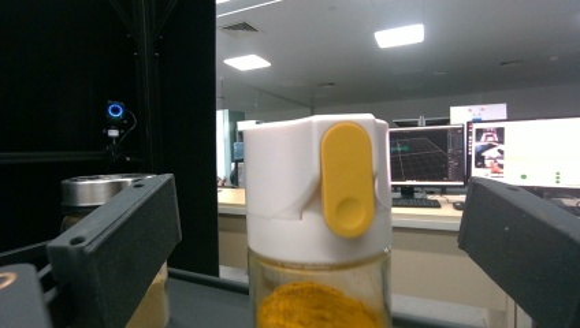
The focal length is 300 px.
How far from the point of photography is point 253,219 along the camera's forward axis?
0.107 metres

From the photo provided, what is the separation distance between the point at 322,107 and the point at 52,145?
4.413 meters

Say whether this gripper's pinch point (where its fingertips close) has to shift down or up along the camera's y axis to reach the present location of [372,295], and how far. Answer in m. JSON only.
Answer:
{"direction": "down", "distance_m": 0.038}

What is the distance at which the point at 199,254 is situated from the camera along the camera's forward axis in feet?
4.368

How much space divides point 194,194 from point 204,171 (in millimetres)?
116

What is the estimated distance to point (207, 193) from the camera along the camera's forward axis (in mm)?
1308

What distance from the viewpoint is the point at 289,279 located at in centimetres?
9.9

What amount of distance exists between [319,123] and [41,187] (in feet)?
4.288

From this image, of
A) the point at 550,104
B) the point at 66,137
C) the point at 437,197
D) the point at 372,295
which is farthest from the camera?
the point at 550,104

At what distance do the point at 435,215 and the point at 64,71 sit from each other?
1610 millimetres

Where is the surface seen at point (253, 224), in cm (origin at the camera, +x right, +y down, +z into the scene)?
(-1.3, 2.2, 10.8)

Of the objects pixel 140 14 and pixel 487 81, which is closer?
pixel 140 14

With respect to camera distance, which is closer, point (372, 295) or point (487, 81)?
point (372, 295)

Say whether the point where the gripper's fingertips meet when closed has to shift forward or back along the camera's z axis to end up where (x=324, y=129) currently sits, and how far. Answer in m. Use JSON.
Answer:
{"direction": "back", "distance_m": 0.024}

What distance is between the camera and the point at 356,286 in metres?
0.097

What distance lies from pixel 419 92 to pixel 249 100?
2.656 m

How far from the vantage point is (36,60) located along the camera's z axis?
103.0cm

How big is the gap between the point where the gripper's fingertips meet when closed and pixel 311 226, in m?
0.022

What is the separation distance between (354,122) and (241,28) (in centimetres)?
321.6

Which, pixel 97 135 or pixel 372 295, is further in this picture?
pixel 97 135

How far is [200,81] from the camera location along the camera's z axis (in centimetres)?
128.7

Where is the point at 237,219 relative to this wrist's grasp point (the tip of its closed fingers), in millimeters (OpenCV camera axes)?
(-278, 274, 1410)

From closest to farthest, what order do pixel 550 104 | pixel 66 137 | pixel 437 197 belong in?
pixel 66 137 → pixel 437 197 → pixel 550 104

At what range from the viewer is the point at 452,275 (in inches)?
47.03

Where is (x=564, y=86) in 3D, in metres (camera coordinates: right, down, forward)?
(3.528, -1.001, 3.812)

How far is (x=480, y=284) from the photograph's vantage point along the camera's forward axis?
3.778 feet

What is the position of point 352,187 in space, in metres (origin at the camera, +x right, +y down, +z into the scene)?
(0.018, 0.007, 0.087)
